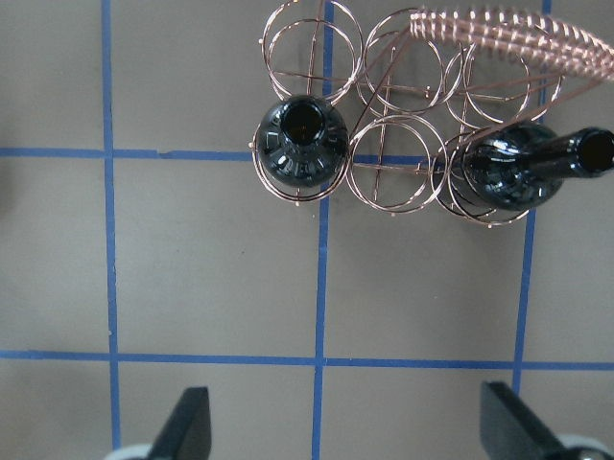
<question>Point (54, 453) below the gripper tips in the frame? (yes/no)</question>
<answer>Yes.</answer>
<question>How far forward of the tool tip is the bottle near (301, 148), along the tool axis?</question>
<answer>4.0 in.</answer>
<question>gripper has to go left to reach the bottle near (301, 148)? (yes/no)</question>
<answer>Yes</answer>
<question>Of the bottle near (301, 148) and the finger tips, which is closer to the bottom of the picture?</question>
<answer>The finger tips.</answer>
